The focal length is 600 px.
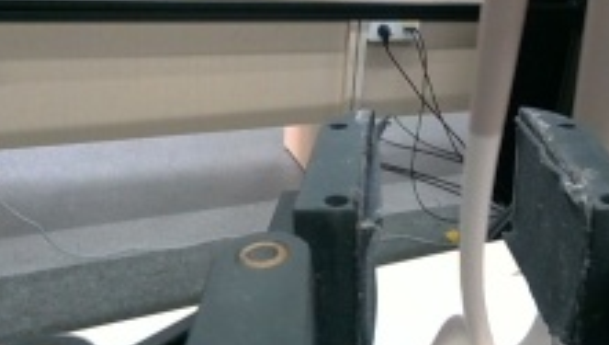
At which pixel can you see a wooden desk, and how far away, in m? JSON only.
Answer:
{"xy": [89, 4], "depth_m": 1.057}

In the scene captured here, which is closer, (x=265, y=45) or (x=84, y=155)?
(x=265, y=45)

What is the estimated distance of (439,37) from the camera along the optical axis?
1801 millimetres

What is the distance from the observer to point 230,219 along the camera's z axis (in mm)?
2014

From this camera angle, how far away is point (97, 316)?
5.127 ft

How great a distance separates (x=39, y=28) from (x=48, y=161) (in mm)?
888

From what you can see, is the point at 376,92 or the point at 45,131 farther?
the point at 376,92

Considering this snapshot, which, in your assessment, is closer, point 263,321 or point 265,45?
point 263,321

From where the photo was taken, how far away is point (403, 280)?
0.619m

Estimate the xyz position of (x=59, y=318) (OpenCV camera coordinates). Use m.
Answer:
(-0.568, 0.340, 1.556)

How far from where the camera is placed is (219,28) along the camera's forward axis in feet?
5.446

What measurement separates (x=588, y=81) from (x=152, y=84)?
5.223 ft

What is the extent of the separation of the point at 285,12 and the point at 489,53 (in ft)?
3.319

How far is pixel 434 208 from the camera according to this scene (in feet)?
6.715

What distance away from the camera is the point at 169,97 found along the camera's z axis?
1705mm

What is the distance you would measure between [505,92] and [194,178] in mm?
2086

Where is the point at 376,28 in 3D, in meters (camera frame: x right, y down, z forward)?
(0.217, -0.431, 1.760)

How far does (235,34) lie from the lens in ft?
5.517

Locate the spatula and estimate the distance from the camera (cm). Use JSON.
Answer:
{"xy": [502, 62], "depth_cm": 21.1}
